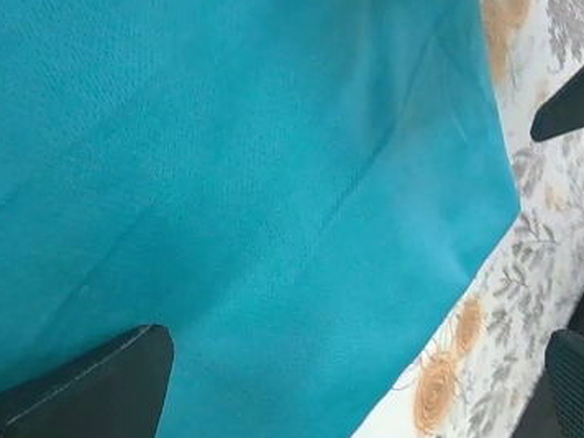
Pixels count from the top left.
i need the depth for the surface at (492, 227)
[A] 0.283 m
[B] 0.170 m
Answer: [A] 0.283 m
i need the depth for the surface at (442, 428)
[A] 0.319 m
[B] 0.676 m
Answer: [A] 0.319 m
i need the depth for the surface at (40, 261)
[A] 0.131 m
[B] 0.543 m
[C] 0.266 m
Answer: [A] 0.131 m
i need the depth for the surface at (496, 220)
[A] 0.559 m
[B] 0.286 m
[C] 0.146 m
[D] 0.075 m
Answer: [B] 0.286 m
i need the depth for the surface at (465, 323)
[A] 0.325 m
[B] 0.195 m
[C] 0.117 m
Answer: [A] 0.325 m
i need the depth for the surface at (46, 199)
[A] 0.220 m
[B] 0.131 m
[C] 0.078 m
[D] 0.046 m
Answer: [B] 0.131 m
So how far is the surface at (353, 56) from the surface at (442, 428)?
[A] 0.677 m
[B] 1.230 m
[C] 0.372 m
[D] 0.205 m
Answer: [D] 0.205 m
